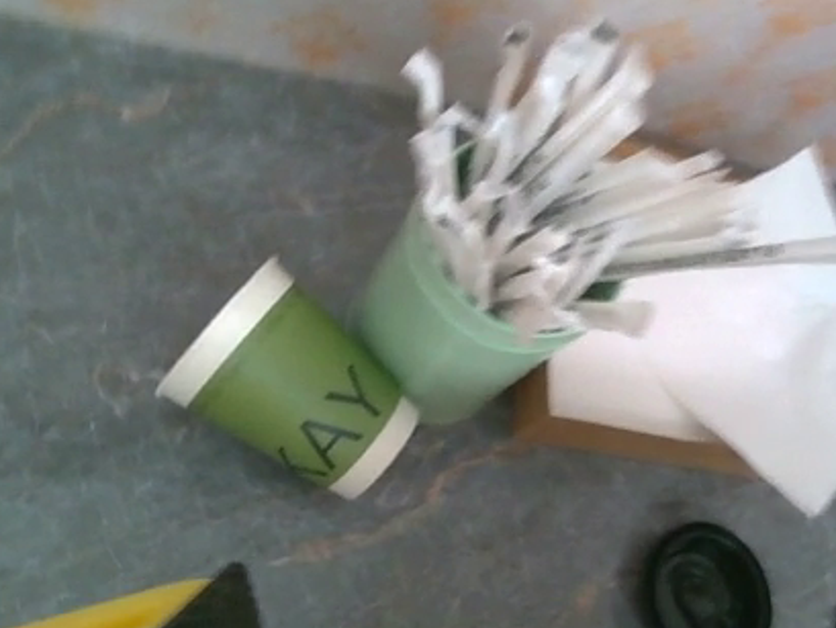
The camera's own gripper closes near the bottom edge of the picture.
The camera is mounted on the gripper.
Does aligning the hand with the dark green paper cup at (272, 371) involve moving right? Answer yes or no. no
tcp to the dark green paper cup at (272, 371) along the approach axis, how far about 10.3in
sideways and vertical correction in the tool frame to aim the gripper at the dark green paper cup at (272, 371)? 5.0in left / 4.5in down
